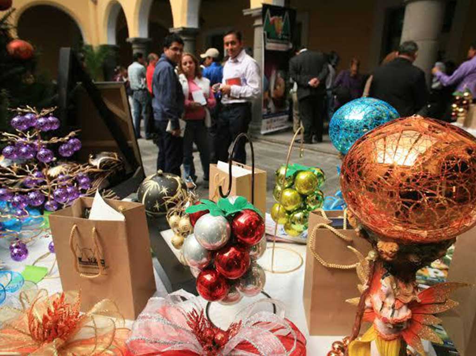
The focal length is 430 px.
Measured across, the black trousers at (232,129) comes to 0.31 metres.
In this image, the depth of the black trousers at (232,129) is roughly 4.43 metres.
